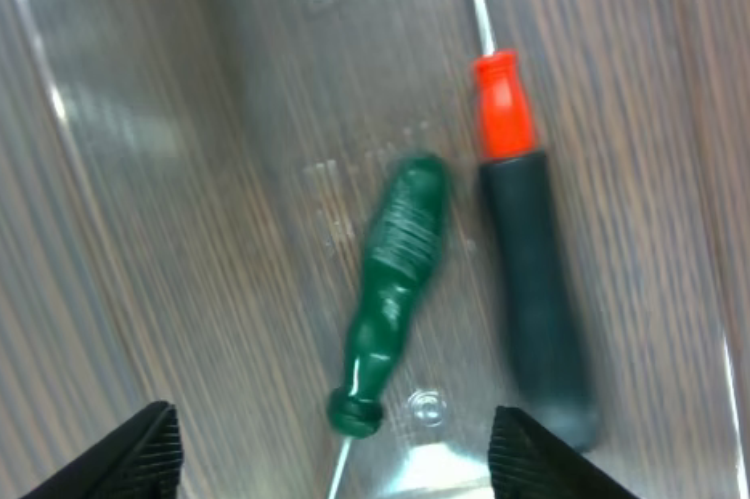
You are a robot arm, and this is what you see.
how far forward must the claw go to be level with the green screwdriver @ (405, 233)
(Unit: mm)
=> About 51 mm, forward only.
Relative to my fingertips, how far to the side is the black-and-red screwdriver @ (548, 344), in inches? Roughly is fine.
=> Close to 2 in to the right.
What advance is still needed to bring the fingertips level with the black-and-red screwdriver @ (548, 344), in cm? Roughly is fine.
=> The black-and-red screwdriver @ (548, 344): 4 cm.
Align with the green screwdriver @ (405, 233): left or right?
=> Should be right.
